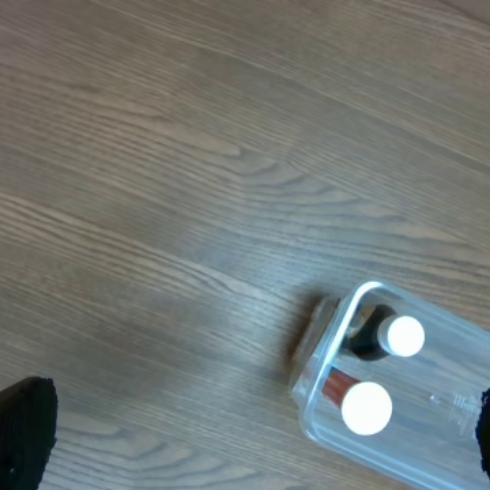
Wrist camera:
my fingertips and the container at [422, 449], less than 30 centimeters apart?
no
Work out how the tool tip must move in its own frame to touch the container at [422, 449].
right by 15.7 centimeters, down by 30.6 centimeters, forward by 23.6 centimeters
